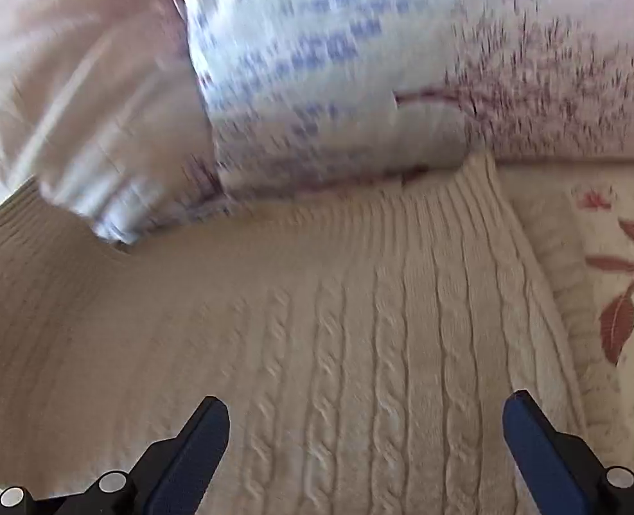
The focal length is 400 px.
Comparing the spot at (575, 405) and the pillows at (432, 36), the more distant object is the pillows at (432, 36).
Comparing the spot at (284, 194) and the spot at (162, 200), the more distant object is the spot at (162, 200).
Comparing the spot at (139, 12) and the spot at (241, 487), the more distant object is the spot at (139, 12).
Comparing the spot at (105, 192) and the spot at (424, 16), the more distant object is the spot at (105, 192).
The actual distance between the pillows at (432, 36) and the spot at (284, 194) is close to 6 inches.
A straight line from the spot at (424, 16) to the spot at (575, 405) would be 7 inches long.
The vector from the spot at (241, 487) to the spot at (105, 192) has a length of 10 inches.
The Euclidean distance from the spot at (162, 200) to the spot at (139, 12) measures 6 inches.
